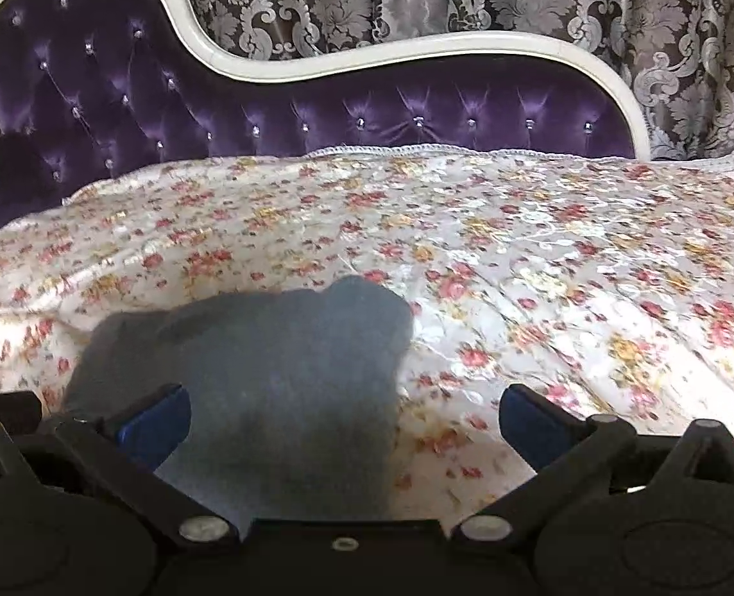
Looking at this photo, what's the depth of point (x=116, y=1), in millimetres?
681 millimeters
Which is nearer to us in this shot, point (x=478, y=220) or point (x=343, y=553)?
Point (x=343, y=553)
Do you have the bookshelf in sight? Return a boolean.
False
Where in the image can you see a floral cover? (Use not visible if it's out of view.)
(x=598, y=275)
